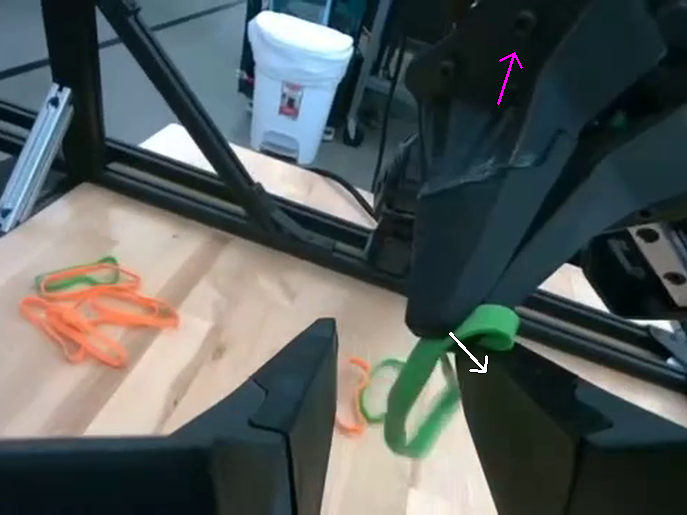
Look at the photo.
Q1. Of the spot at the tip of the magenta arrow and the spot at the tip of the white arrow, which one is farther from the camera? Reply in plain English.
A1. Farther: the spot at the tip of the magenta arrow

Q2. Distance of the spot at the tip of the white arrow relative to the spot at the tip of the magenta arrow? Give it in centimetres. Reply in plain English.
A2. Just about 7.4 cm.

